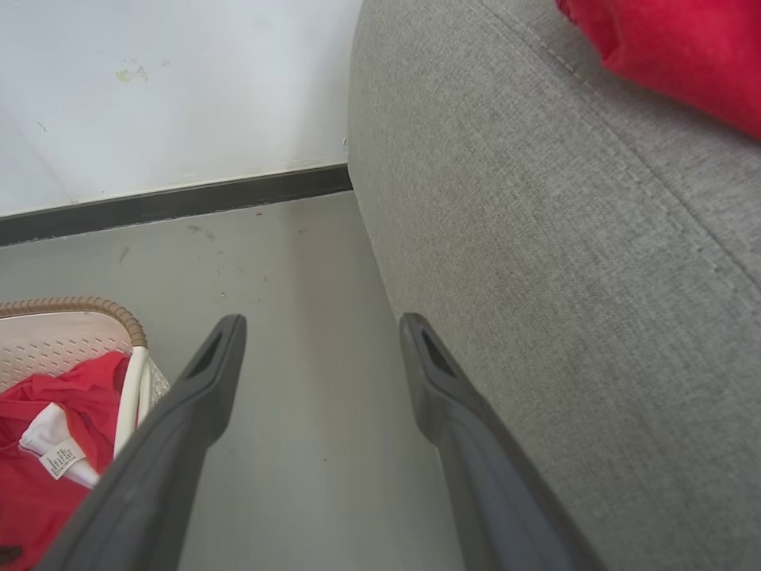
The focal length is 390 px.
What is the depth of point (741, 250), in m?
0.09
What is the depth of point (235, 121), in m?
0.48
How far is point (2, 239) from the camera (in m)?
0.57
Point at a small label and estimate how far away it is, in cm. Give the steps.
Position in the image: (63, 454)
Edge pixels: (47, 470), (78, 444)
Size in pixels = √((78 - 47)² + (470 - 444)²) = 40 px
Actual size ≈ 3.6 cm
Distance from the camera = focal length · actual size / size in pixels = 390 · 3.6 / 40 = 35.1 cm
